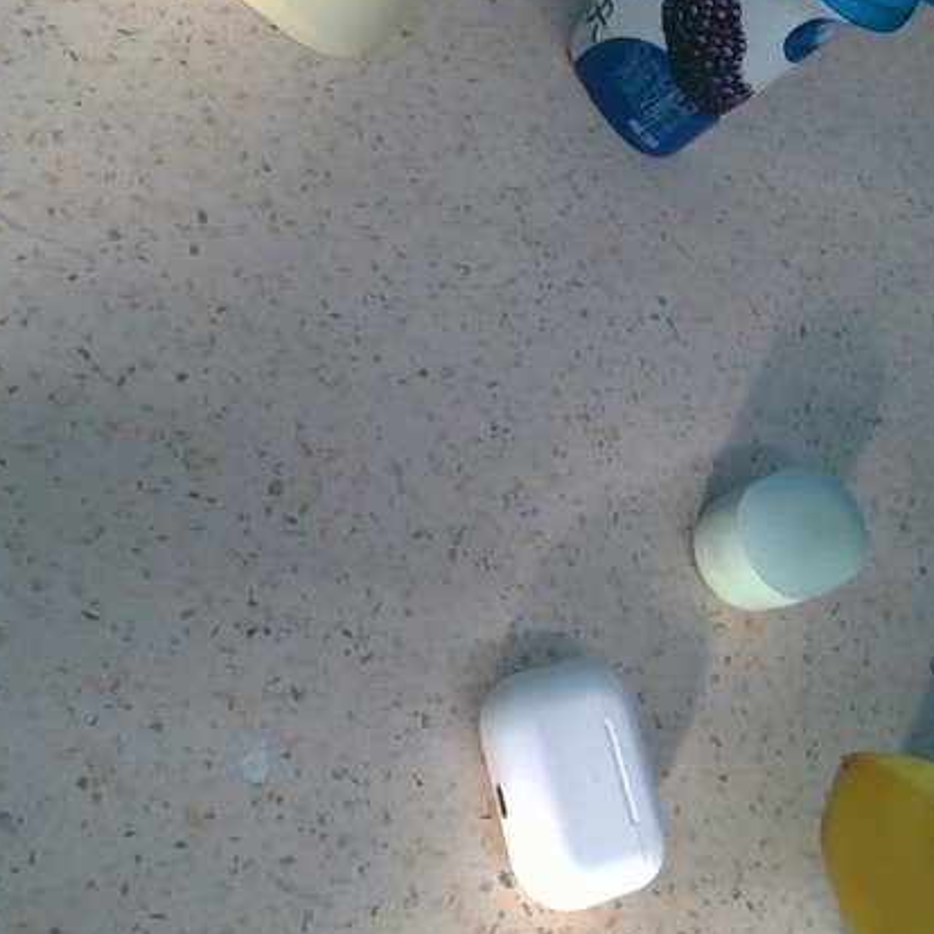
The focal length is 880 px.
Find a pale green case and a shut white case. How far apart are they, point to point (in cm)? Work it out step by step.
Pale green case: at (779, 538), depth ≈ 27.0 cm
Shut white case: at (571, 783), depth ≈ 21.9 cm
Difference across the image ≈ 9.5 cm
Depth difference = 27.0 − 21.9 = 5.1 cm
Distance = √(difference across the image² + depth difference²) = √(9.5² + 5.1²) = 10.8 cm
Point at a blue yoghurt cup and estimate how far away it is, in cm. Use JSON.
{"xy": [709, 25], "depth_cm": 29.3}
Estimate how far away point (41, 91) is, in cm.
24.9
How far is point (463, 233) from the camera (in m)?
0.295
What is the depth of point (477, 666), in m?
0.244
